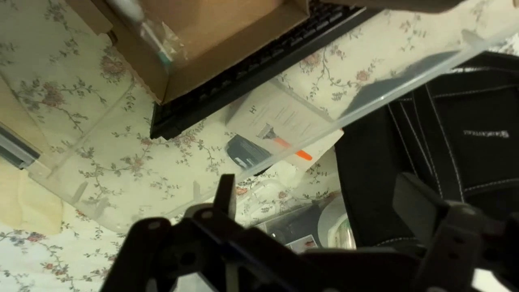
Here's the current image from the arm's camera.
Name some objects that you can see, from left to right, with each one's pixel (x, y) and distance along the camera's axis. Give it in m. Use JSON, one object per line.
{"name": "beige envelope", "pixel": [25, 204], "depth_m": 0.596}
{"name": "clear plastic bin", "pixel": [107, 166], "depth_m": 0.588}
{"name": "cardboard box", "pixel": [215, 35], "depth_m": 0.487}
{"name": "cardboard box", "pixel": [271, 117], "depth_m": 0.578}
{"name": "black keyboard", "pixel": [326, 22], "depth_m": 0.388}
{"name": "white tape roll", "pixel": [334, 231], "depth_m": 0.664}
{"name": "black backpack", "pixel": [457, 133], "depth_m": 0.506}

